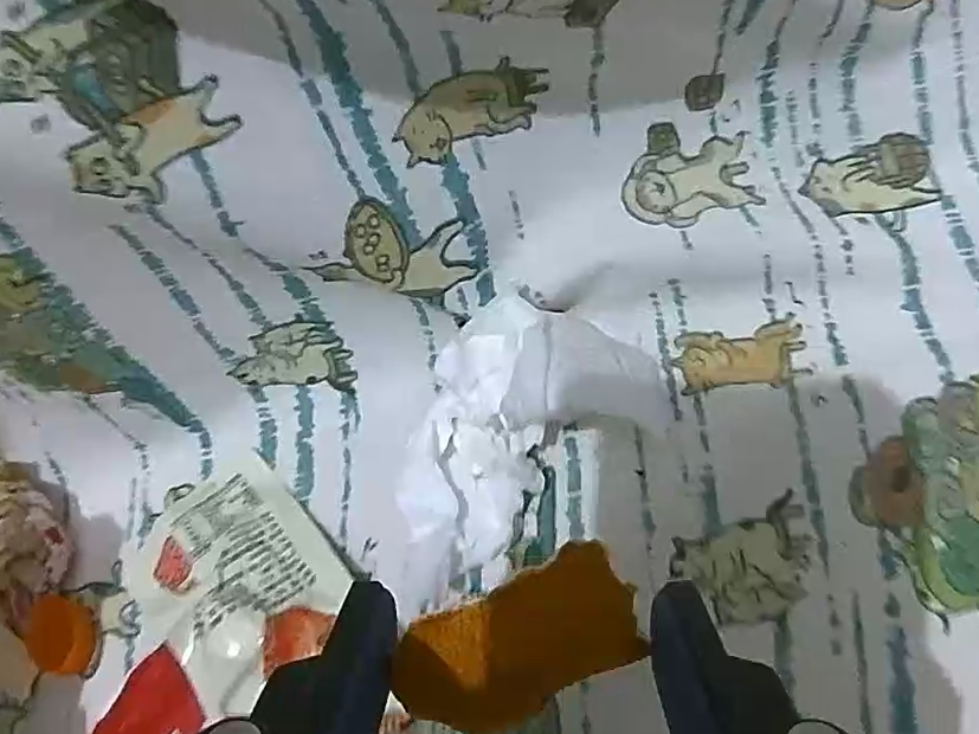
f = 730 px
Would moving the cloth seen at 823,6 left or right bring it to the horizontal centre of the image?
left
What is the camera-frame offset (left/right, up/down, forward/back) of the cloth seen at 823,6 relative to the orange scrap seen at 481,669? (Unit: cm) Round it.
right by 9 centimetres, up by 15 centimetres and forward by 6 centimetres
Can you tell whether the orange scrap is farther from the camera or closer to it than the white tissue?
closer
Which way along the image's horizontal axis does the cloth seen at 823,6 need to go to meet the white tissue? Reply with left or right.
left
